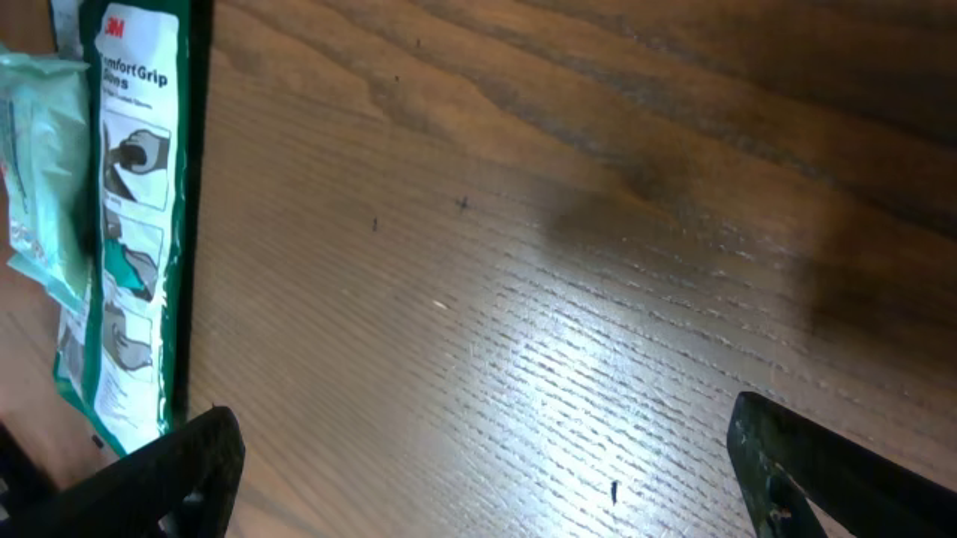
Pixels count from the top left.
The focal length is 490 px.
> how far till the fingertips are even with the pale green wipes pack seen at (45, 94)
6.7 inches
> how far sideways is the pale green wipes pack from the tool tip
left: 8.1 inches
